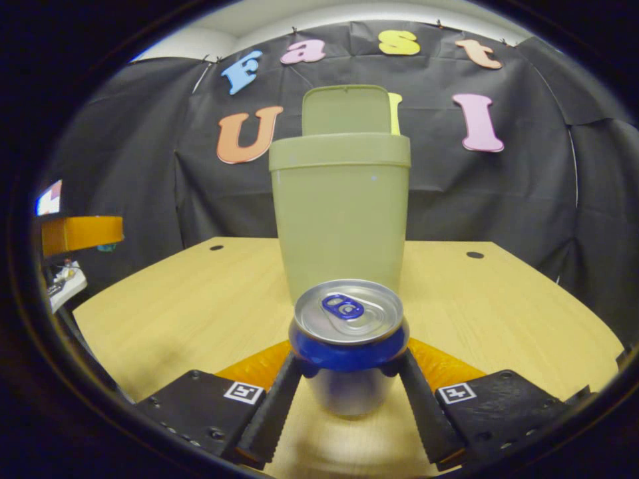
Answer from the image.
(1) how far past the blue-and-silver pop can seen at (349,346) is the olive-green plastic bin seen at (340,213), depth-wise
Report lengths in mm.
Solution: 195
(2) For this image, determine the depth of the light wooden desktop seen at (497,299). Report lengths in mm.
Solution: 272
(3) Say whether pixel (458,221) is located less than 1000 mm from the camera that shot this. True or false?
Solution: True.
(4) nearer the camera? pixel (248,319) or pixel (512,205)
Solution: pixel (248,319)
